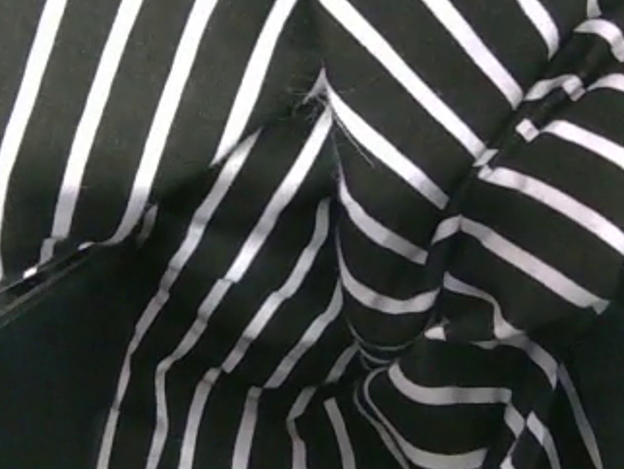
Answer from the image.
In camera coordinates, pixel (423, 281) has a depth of 12 centimetres.
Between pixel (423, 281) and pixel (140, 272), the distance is 5 centimetres.
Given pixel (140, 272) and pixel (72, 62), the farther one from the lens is pixel (140, 272).
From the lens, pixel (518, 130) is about 11 centimetres away.
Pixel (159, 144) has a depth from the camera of 12 centimetres.
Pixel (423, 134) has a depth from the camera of 11 centimetres.
